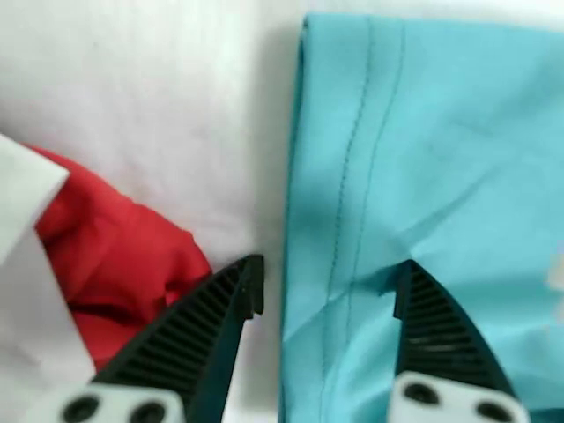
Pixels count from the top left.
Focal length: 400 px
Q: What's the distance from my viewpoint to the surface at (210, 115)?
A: About 10.1 centimetres.
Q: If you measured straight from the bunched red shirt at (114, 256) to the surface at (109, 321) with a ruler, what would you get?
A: Close to 2.0 centimetres.
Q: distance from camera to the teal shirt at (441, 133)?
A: About 11.0 centimetres from the camera.
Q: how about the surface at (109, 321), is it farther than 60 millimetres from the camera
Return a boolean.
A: true
